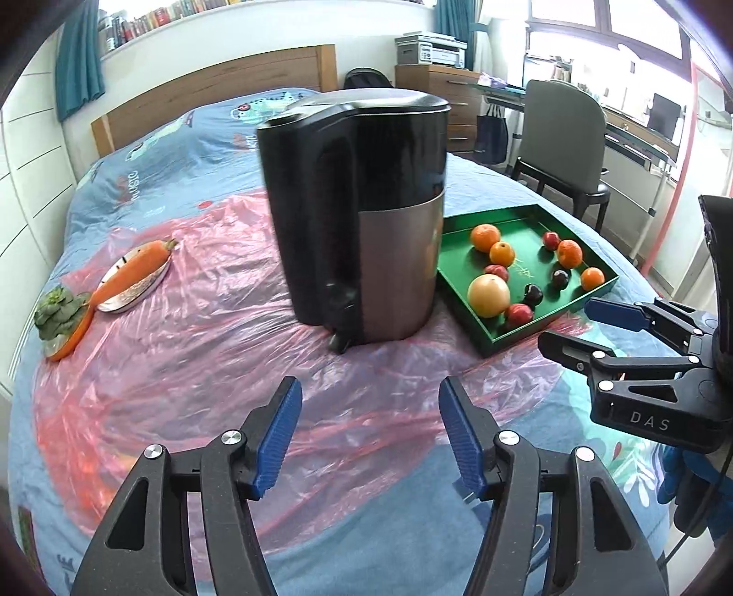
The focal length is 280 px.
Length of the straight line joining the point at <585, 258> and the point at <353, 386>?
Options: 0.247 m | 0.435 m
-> 0.435 m
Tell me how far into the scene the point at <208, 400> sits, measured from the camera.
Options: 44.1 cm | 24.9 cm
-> 24.9 cm
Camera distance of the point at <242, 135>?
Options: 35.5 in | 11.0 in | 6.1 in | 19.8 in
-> 35.5 in
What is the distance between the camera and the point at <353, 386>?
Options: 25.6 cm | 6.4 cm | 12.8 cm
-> 25.6 cm
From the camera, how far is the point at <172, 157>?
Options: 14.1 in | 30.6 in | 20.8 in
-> 30.6 in
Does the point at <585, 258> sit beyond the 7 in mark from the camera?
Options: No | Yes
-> Yes
